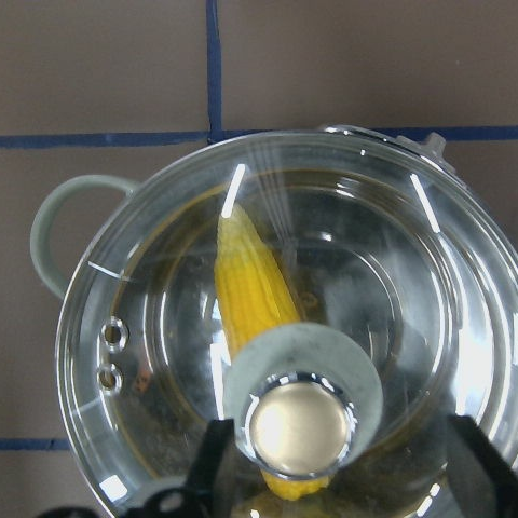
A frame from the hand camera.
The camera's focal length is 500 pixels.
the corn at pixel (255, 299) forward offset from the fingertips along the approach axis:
5 in.
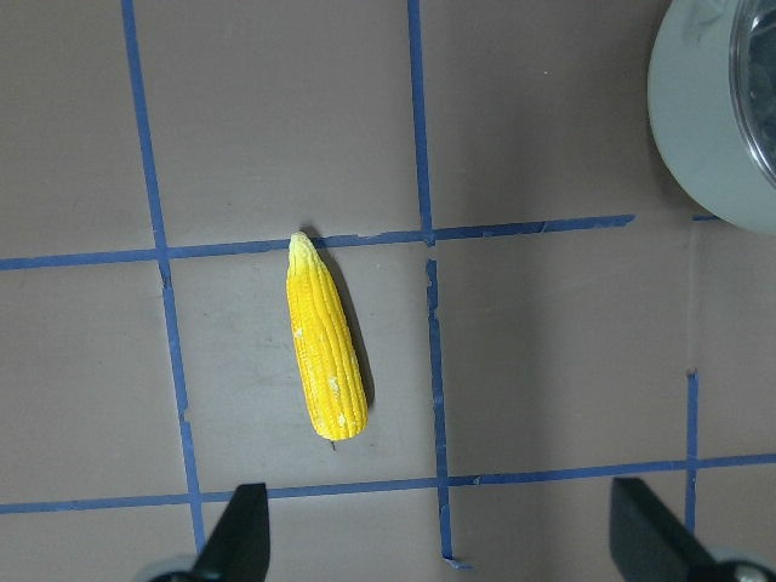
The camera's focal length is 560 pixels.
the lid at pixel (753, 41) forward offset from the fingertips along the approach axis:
9 in.
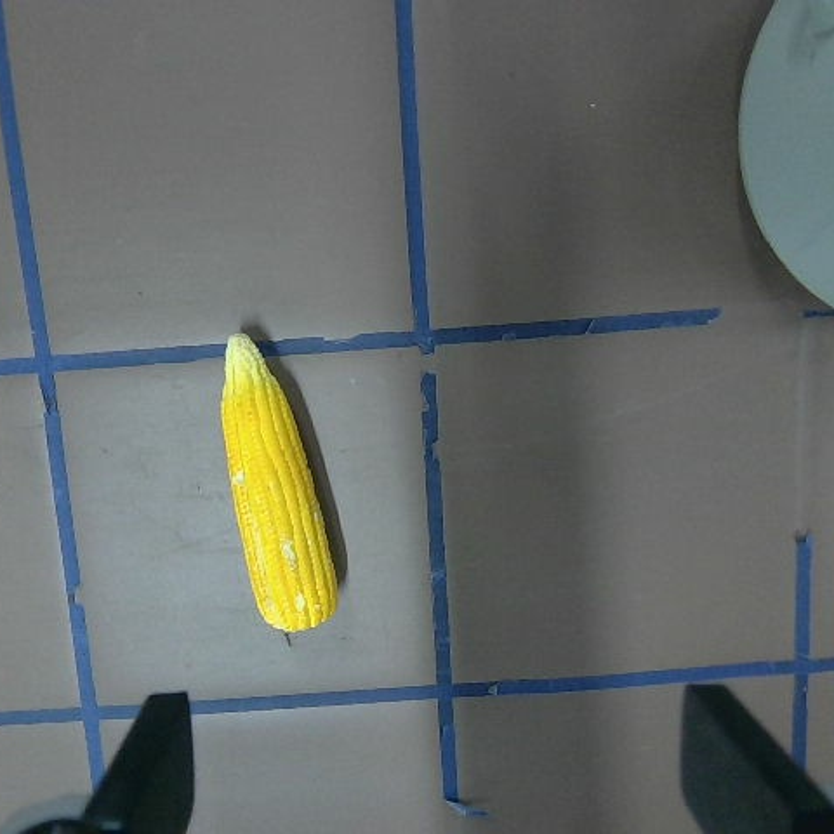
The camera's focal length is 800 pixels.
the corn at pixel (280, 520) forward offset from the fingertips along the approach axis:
13 in.
